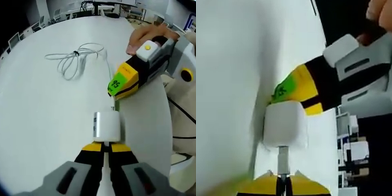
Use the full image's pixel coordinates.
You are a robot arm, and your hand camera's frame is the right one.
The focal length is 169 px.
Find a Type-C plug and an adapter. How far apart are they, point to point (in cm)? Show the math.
Type-C plug: at (283, 161), depth ≈ 11.7 cm
Adapter: at (285, 126), depth ≈ 13.1 cm
Gap across the image ≈ 2.4 cm
Depth gap = 13.1 - 11.7 = 1.4 cm
Distance = √(gap across the image² + depth gap²) = √(2.4² + 1.4²) = 2.8 cm
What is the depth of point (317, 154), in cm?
39.8
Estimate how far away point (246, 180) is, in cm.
11.8
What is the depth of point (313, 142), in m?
0.367
